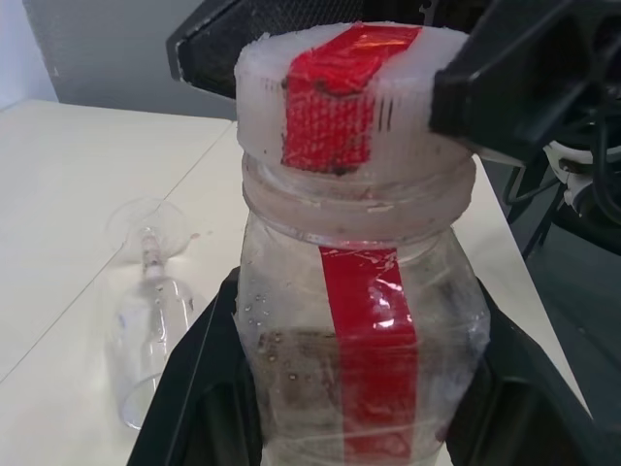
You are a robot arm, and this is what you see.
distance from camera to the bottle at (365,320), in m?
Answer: around 0.056 metres
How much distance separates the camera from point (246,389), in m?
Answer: around 0.061 metres
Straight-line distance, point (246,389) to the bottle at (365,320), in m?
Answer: around 0.022 metres
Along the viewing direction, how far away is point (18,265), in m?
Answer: around 0.334 metres
